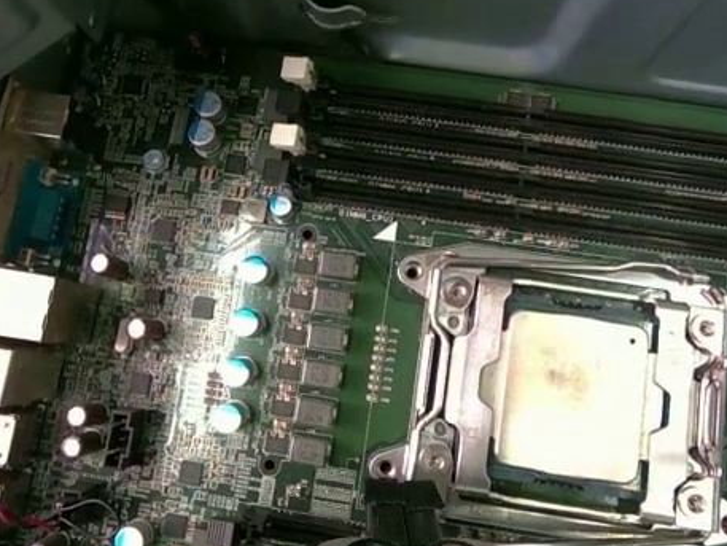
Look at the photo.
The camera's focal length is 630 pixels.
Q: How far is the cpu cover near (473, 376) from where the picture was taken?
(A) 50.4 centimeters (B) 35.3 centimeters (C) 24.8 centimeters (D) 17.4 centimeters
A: D
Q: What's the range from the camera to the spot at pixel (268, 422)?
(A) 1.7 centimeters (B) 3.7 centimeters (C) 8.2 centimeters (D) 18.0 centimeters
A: D
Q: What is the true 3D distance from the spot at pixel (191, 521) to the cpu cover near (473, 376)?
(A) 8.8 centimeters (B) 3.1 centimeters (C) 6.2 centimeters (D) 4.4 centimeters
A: A
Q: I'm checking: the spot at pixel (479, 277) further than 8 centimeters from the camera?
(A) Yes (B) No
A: A
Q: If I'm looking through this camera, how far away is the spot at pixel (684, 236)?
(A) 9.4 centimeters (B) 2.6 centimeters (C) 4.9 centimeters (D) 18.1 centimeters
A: D
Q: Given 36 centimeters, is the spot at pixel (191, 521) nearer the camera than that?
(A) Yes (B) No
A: A
